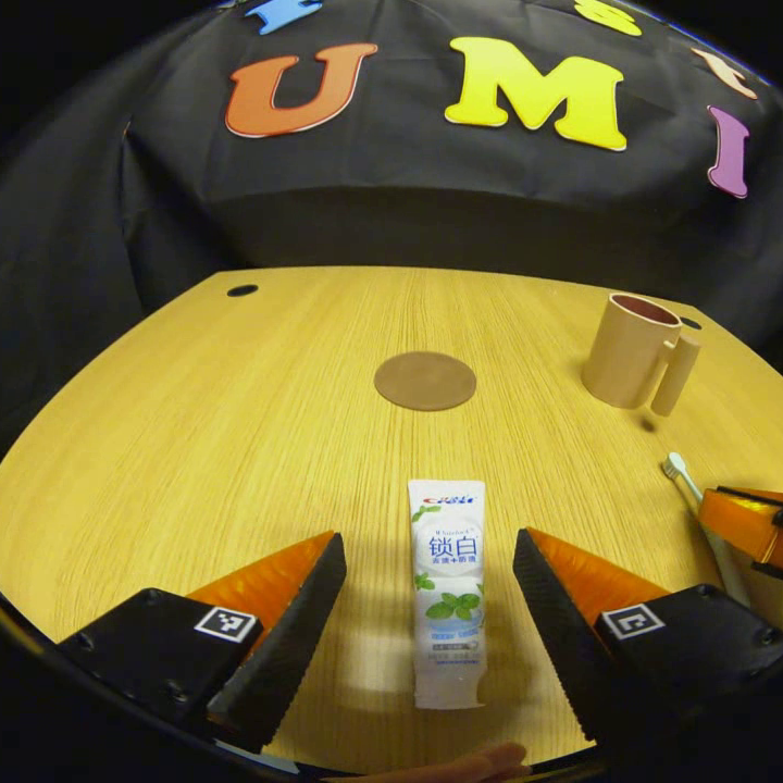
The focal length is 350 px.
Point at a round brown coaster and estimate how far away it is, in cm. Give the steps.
Location: (425, 382)
Edge pixels: (373, 381), (476, 381)
Span in the image = 476 - 373 = 103 px
Physical span ≈ 9.2 cm
Depth = focal length · physical span / span in the image = 350 · 9.2 / 103 = 31.3 cm
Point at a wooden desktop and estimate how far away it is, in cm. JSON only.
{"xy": [231, 435], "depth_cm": 23.2}
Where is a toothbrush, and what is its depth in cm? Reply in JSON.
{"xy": [685, 484], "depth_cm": 21.6}
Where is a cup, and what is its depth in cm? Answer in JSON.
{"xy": [632, 350], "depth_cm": 25.4}
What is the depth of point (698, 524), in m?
0.184
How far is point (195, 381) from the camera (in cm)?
28.2
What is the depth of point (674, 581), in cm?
15.0
